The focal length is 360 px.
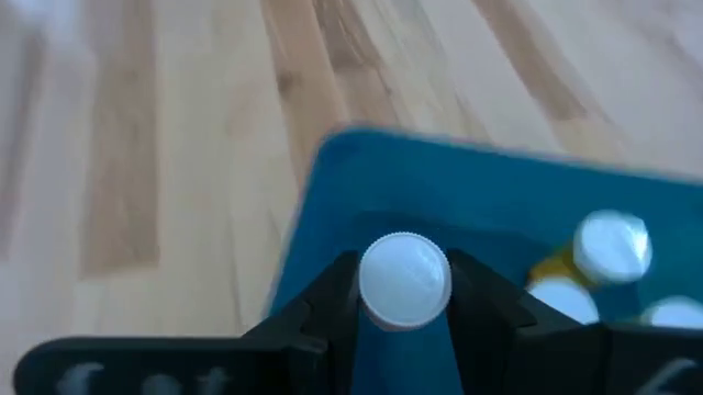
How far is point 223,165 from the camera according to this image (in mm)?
238

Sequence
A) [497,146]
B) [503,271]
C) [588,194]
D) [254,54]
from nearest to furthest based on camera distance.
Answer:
1. [588,194]
2. [503,271]
3. [497,146]
4. [254,54]

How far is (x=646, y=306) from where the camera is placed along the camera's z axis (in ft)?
0.62

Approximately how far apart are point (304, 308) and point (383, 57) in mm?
251

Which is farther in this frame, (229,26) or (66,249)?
(229,26)

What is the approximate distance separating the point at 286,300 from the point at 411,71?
0.20m

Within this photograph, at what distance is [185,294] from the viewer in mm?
201

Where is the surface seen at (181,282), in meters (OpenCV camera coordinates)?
(-0.098, 0.048, 0.203)

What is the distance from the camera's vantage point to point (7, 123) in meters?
0.26

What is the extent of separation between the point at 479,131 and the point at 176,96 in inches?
8.80

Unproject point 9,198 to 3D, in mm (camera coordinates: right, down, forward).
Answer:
(-224, -1, 231)

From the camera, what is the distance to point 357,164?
18.8 centimetres

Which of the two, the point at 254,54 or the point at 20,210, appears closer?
the point at 20,210

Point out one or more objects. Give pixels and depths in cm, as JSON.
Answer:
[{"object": "white-capped bottle", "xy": [405, 281], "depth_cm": 9.6}, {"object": "teal bin", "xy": [363, 188], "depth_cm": 20.4}]

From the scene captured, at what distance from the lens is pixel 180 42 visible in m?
0.29

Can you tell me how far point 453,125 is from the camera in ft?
0.82

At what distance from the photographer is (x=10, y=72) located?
282mm

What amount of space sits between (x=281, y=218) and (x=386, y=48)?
0.16 meters
